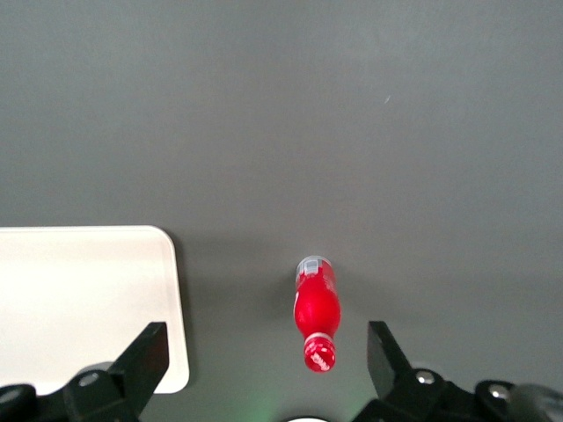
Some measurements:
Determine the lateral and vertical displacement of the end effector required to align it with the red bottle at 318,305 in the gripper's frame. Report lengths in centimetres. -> 4.2 right and 6.8 down
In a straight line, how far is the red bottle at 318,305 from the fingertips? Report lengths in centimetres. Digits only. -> 20.2
